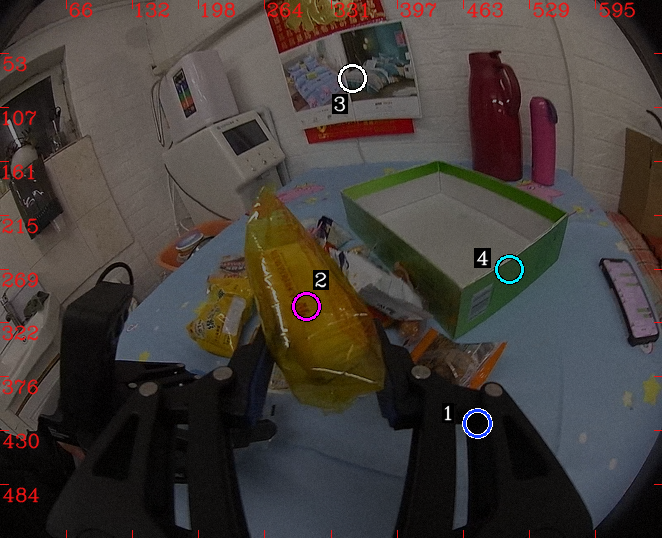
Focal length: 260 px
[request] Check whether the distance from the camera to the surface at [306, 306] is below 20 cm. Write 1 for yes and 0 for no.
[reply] 1
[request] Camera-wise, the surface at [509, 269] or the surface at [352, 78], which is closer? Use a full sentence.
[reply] Comparing the surface at [509, 269] and the surface at [352, 78], the smaller distance from the camera belongs to the surface at [509, 269].
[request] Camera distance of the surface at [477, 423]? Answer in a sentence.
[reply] The camera's distance to the surface at [477, 423] comes out to 5.6 cm.
